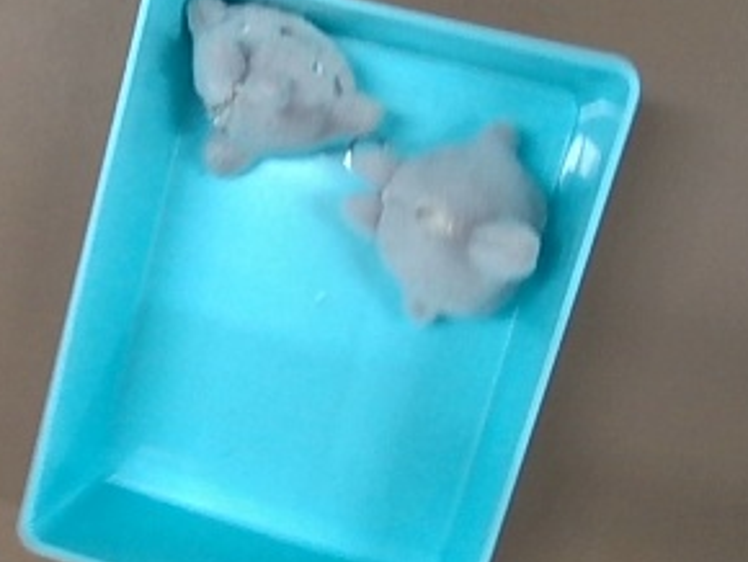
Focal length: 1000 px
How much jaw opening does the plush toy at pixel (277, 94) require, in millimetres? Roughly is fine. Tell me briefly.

My estimate is 82 millimetres.

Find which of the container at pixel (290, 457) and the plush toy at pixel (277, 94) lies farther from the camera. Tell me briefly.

The container is the more distant one.

